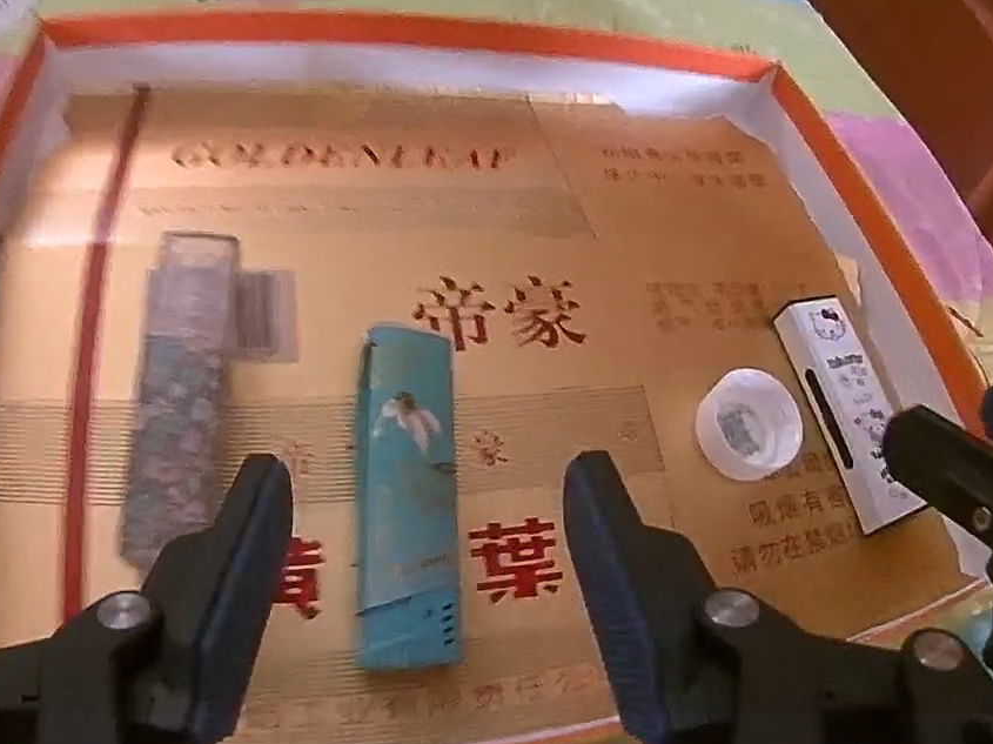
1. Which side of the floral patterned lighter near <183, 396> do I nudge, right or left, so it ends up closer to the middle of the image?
left
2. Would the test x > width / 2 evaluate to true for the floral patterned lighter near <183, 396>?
no
